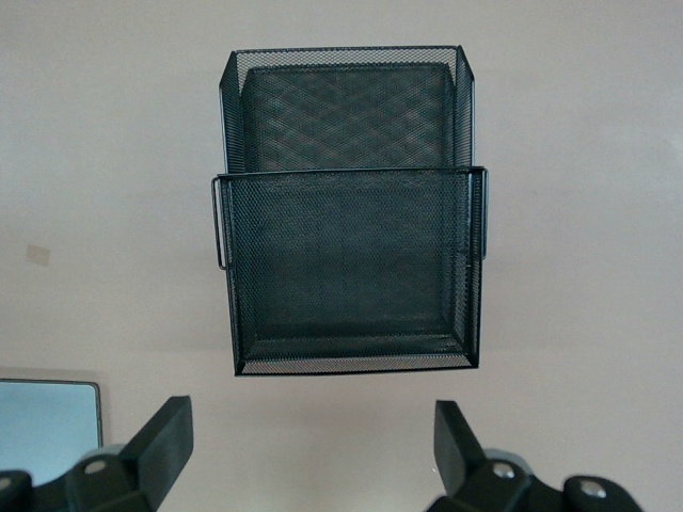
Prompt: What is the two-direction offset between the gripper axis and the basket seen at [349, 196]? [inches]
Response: 0.8 in to the right and 3.7 in up

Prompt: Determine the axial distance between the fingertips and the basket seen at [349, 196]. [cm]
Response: roughly 38.0 cm

